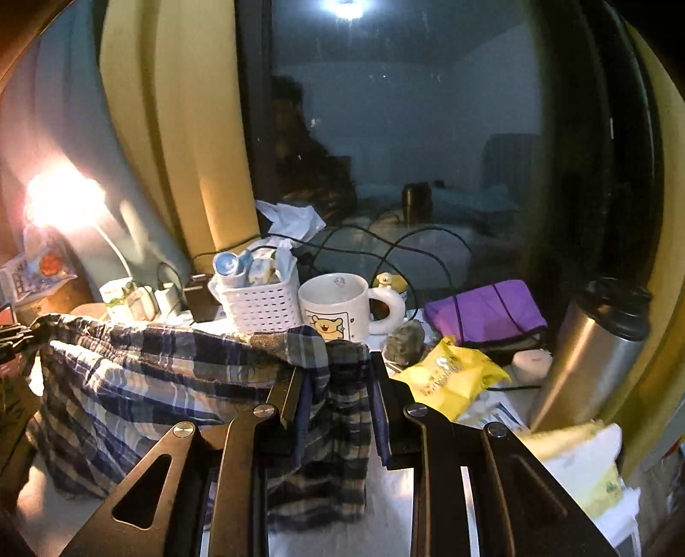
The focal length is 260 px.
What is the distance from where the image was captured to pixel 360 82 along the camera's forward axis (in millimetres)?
321

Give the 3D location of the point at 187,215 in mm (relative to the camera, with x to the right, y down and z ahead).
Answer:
(-239, -116, 346)

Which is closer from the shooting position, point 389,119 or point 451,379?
point 451,379

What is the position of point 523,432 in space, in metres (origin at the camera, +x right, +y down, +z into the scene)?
(0.186, 0.145, 0.195)

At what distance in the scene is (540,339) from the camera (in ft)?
0.975

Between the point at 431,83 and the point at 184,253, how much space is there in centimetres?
50.0

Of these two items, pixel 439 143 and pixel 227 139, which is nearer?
pixel 227 139

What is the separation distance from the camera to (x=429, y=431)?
6.5 centimetres

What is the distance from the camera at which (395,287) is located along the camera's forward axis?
0.363m

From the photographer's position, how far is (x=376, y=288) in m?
0.354

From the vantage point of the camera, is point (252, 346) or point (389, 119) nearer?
point (252, 346)

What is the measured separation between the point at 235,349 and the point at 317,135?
0.358 meters

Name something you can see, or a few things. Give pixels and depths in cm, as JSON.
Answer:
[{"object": "mug", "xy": [338, 313], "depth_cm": 33.1}]

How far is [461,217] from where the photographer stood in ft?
1.369

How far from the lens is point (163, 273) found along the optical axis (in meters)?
0.386

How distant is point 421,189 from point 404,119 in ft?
0.399

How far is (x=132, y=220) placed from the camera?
30.6cm

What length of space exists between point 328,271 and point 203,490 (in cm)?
37.0
